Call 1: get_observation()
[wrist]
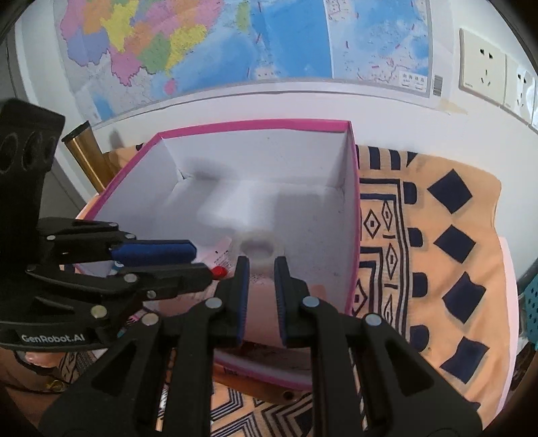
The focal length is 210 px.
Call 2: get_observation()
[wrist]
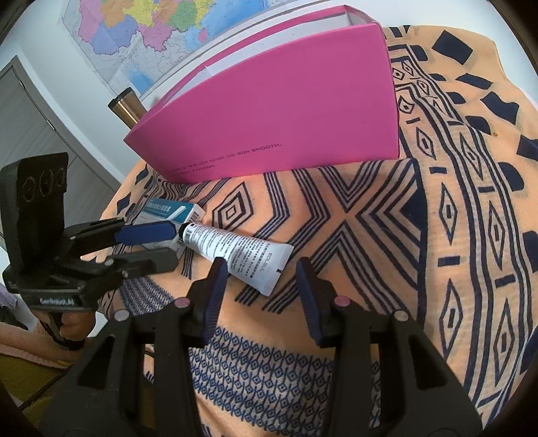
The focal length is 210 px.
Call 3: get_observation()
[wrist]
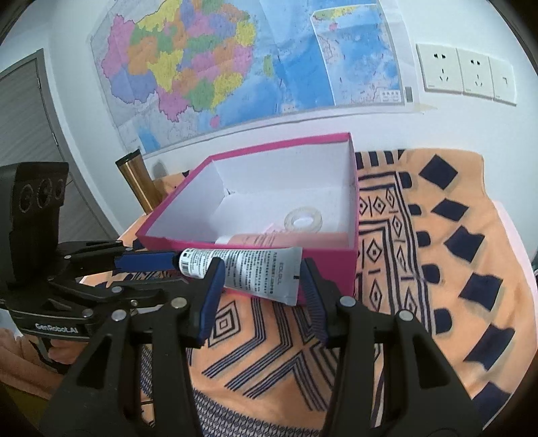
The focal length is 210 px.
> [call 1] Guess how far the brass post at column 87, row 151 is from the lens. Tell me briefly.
Estimated at 35 cm.
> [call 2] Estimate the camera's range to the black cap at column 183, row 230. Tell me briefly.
Around 18 cm.
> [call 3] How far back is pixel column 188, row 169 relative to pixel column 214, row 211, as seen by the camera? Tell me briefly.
Looks like 16 cm.
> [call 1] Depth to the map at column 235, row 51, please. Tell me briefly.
Depth: 22 cm.
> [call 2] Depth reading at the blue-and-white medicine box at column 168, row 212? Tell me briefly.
Its depth is about 21 cm.
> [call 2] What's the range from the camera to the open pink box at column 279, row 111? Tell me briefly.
About 13 cm.
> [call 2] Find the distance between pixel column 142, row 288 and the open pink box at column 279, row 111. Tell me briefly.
Around 22 cm.
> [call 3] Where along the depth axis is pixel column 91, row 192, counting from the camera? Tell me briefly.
Roughly 109 cm from the viewpoint.
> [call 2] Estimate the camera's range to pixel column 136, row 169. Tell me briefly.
About 48 cm.
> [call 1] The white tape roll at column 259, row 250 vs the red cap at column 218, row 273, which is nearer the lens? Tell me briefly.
It's the red cap.
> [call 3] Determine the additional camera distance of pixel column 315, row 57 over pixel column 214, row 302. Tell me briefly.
The gap is 19 cm.
